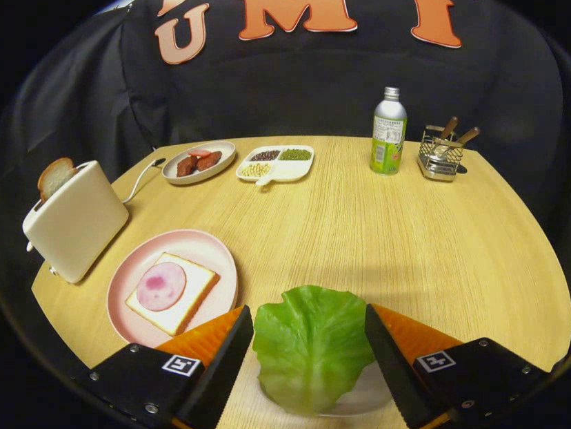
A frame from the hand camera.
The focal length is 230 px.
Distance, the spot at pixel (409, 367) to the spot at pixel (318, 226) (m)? 0.273 m
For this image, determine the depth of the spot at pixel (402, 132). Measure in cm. 34.2 cm
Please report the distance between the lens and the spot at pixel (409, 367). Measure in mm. 60 mm
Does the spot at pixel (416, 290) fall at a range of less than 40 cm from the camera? yes
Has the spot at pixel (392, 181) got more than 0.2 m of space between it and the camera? yes
